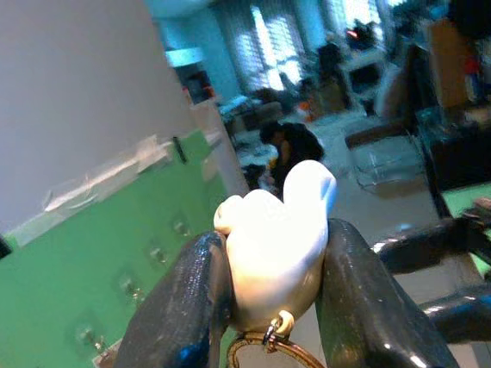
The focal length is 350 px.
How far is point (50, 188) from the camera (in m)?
0.459
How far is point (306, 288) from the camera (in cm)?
8.0
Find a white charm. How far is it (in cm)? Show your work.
Pixel: (275, 246)
Edges: (227, 257), (328, 235)
Span in pixels = √((328 − 227)² + (257 − 235)²) = 103 px
True span ≈ 2.4 cm
Depth = focal length × true span / span in pixels = 350 × 2.4 / 103 = 8.2 cm
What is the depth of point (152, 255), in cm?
59.9
